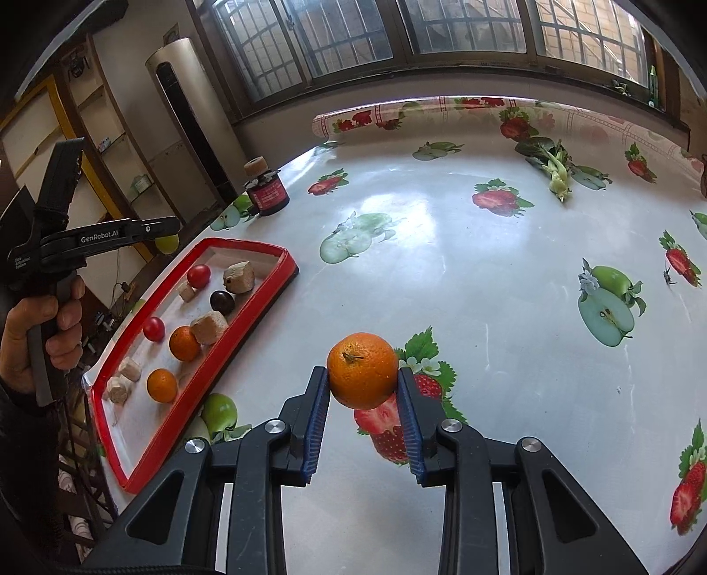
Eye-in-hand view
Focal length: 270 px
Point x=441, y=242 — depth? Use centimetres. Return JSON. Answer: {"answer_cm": 25.3}
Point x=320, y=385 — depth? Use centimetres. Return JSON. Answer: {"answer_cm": 10.5}
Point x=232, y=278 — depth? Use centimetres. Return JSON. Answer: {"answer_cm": 25.7}
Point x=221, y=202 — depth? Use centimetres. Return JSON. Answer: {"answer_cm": 176.7}
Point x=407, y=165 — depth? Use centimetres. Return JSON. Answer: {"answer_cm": 39.0}
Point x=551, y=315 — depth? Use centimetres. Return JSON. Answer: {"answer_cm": 17.1}
